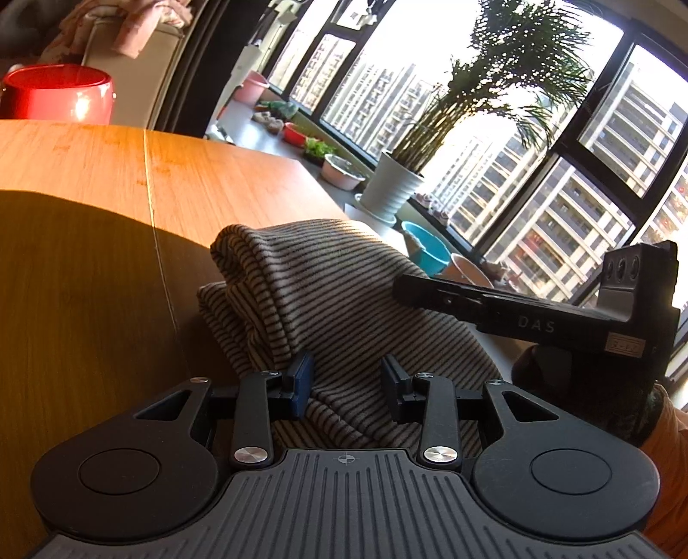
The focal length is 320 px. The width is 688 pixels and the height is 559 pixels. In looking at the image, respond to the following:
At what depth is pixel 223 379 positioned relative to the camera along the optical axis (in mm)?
163

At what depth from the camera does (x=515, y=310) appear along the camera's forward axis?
15.3 cm

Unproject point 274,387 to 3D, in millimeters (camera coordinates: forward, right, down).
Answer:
(104, -24, 35)

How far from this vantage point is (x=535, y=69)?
4.213ft

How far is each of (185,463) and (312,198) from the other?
400mm

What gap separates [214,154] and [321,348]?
1.135 feet

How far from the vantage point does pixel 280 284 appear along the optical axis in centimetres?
14.0

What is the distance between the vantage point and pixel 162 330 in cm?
16.7

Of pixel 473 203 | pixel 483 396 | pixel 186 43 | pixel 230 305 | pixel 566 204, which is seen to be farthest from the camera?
pixel 473 203

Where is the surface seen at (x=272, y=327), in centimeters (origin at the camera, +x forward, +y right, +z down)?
(13.5, -3.1, 1.8)

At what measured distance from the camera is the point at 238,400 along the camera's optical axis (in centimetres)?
8.5

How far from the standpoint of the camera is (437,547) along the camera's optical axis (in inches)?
1.48

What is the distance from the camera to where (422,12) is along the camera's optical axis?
189.5 centimetres

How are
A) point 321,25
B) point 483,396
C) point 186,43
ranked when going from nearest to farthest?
point 483,396 < point 186,43 < point 321,25

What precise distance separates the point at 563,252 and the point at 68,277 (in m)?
2.056

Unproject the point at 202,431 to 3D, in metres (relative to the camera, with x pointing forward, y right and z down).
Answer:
(0.074, -0.038, 0.039)

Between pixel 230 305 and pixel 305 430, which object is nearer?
pixel 305 430

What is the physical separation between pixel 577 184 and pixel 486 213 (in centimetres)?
62.7

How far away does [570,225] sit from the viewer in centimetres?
152.6

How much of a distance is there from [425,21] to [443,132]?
124.0 cm

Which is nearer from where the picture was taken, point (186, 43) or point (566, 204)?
point (186, 43)

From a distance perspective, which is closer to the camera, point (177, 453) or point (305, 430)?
point (177, 453)

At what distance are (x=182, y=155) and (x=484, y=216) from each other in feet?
6.211
